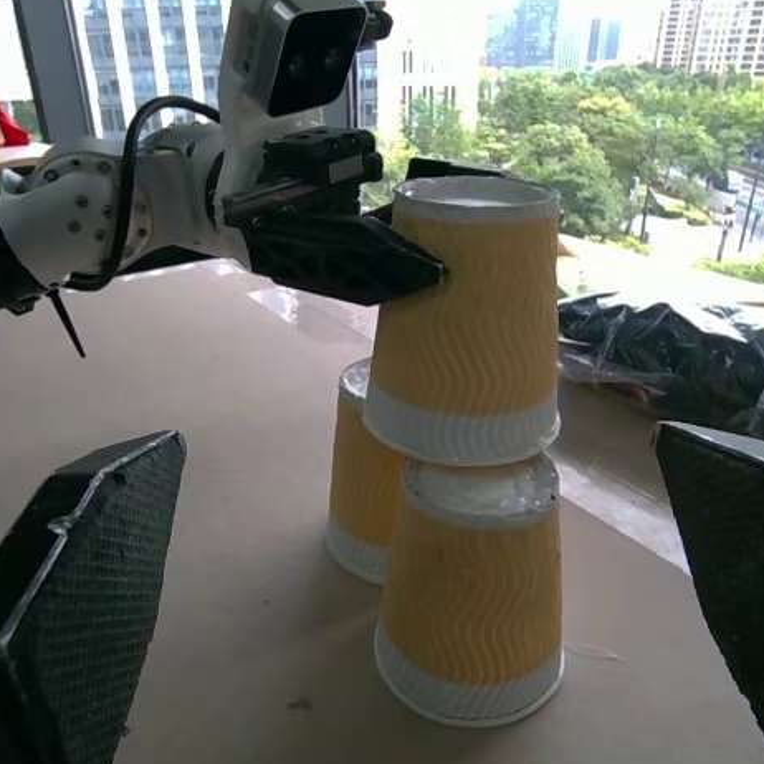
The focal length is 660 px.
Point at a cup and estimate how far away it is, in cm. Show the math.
Pixel: (462, 386)
Endpoints: (379, 320), (556, 320)
Size in the image = 556 - 379 = 177 px
Real size ≈ 5.6 cm
Depth = focal length × real size / size in the image = 660 × 5.6 / 177 = 20.9 cm
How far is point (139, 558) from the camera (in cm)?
8.2
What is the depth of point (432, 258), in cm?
19.6
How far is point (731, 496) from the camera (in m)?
0.080
